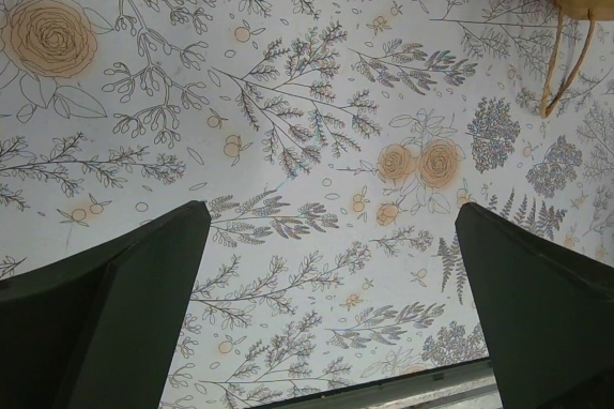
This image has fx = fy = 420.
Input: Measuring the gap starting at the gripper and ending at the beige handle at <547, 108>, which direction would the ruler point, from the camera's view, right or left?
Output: right
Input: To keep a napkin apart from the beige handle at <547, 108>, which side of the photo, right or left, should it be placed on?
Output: left
